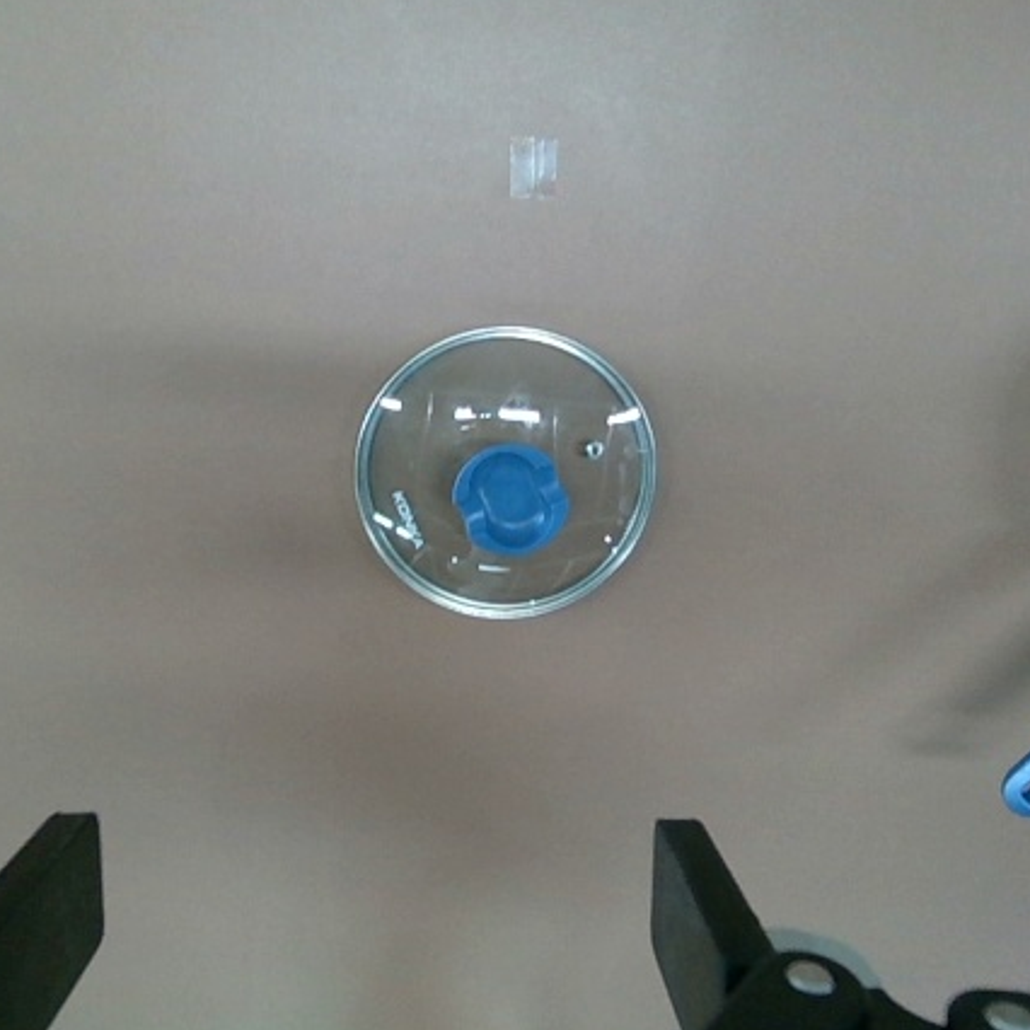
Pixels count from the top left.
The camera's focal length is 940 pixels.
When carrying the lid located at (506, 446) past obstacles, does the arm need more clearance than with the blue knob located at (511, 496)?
yes
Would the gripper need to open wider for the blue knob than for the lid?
no
